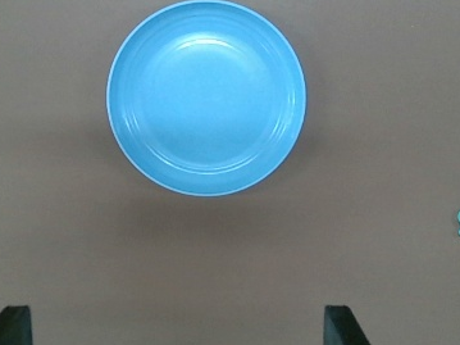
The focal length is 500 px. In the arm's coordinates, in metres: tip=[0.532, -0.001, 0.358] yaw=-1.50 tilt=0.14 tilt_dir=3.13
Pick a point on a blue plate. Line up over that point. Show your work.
Blue plate: at (206, 99)
Spot straight below the gripper: (204, 110)
Offset right in the picture ≈ 0.003 m
Offset up in the picture ≈ 0.012 m
Picture right, in the arm's axes = (cos(yaw), sin(yaw)) = (cos(-1.50), sin(-1.50)) = (0.071, -0.997)
Picture up, in the arm's axes = (-sin(yaw), cos(yaw)) = (0.997, 0.071)
Move = offset right · picture right + offset up · picture up = 0.003 · (0.071, -0.997) + 0.012 · (0.997, 0.071) = (0.012, -0.002) m
Goal = tip + move = (0.532, -0.001) + (0.012, -0.002) = (0.544, -0.003) m
Distance to move = √(0.012² + (-0.002)²) = 0.012 m
Lined up already (within 0.02 m)? 0.012 < 0.02, so yes
